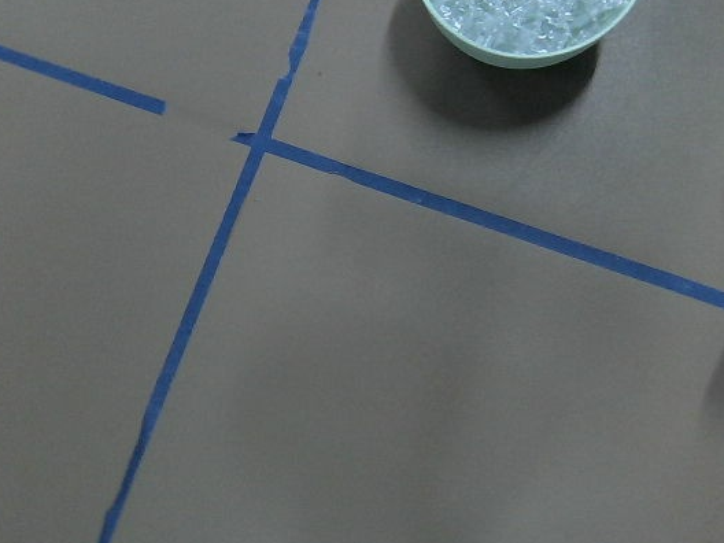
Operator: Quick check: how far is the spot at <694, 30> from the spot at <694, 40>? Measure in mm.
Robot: 7 millimetres
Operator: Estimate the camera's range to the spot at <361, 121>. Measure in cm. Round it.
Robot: 42 centimetres
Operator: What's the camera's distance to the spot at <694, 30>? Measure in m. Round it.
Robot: 0.40 metres
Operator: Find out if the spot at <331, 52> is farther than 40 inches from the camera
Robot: No
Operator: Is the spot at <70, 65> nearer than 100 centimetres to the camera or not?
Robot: Yes
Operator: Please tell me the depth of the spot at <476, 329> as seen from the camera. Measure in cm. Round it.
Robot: 39 centimetres
